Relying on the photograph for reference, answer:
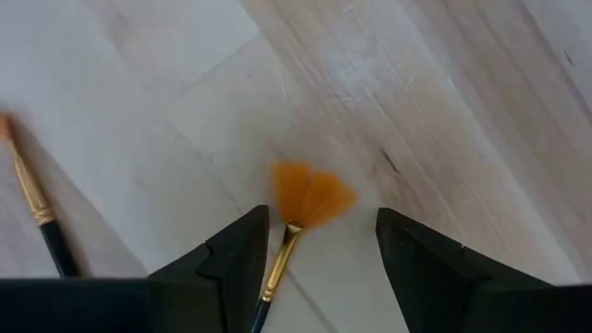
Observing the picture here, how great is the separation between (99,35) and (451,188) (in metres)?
0.132

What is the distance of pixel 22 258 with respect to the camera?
0.110 m

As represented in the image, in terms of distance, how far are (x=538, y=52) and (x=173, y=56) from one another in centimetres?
12.4

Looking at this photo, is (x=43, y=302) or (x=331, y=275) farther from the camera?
(x=331, y=275)

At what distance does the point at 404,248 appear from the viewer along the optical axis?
8.4 cm

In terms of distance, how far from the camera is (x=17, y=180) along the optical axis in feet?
0.347

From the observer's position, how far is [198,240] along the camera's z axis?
0.359 ft

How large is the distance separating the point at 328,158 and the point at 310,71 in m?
0.030

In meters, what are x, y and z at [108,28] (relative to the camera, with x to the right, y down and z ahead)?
(-0.062, -0.047, 0.099)

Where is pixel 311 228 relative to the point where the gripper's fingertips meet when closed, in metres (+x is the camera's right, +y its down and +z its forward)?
(-0.005, 0.003, 0.000)

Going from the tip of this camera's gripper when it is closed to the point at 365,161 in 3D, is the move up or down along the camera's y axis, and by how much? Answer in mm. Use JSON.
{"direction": "up", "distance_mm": 21}

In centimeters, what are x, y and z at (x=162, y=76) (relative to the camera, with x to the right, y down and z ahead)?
(-4.5, -3.1, 10.1)

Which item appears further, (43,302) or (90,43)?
(90,43)

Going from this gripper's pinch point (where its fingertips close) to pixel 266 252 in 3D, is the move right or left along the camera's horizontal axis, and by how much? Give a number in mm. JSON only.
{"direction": "left", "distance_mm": 20}

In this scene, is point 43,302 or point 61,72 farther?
point 61,72

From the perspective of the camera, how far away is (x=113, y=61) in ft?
0.329

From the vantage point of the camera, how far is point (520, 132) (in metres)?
0.105

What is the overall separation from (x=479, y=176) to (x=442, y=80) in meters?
0.037

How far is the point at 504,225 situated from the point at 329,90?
0.081m

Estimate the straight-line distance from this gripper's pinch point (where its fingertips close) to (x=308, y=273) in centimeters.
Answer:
2.2

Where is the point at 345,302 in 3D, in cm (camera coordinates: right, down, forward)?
(1.9, 5.1, 11.4)

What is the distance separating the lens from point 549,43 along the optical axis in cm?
10.1

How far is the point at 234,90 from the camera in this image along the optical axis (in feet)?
0.334

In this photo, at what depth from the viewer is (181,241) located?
0.109m

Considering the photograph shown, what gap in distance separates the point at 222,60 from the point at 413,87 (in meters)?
0.065
